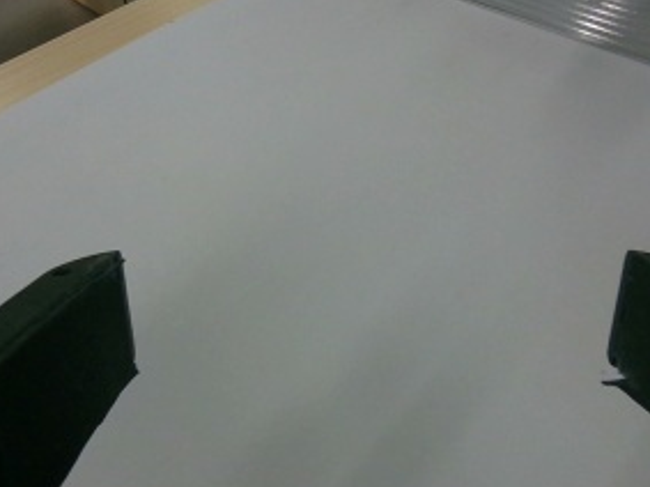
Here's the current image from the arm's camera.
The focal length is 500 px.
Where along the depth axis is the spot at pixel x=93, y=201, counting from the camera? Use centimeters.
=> 26.4
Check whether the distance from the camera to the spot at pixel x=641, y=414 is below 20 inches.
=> yes
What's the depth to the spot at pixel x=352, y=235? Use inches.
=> 9.5
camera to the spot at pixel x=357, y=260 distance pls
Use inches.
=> 9.1
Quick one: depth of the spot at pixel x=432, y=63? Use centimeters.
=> 32.3
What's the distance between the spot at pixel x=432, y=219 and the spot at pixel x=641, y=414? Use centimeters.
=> 11.6
